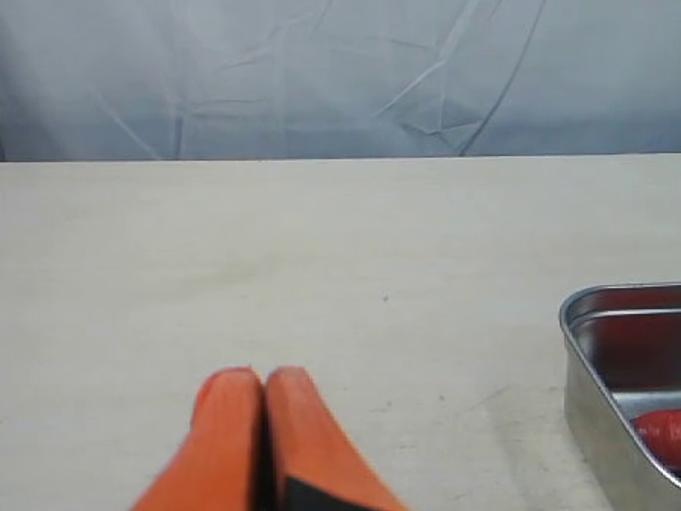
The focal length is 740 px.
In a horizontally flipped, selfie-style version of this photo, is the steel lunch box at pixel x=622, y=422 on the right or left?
Left
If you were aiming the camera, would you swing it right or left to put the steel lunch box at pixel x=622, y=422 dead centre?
Right
